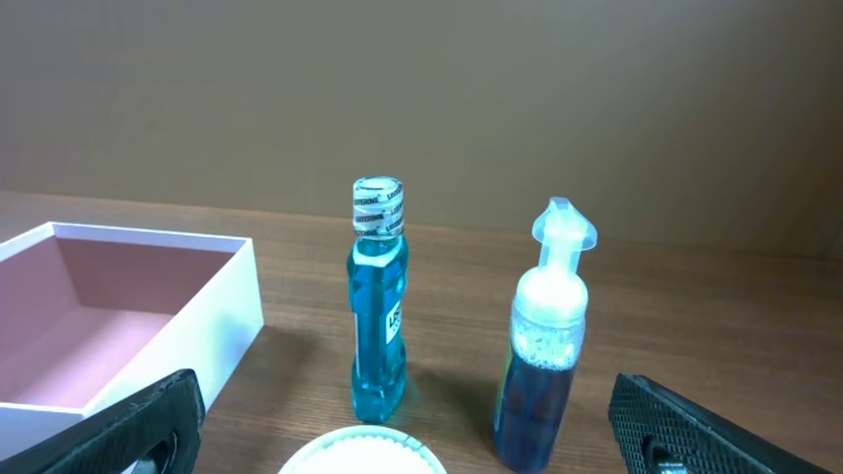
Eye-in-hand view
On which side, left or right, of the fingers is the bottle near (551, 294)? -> right
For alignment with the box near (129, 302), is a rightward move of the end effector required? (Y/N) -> N
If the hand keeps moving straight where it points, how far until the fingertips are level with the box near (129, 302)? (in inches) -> around 10.7 inches
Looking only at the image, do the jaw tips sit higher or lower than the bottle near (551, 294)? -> lower
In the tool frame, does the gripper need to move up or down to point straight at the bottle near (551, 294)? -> down
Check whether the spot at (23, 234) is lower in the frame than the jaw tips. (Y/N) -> N
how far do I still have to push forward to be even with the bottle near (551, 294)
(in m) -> around 0.138 metres
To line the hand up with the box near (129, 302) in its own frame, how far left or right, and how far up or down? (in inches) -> left: 11.0 inches / down: 6.2 inches
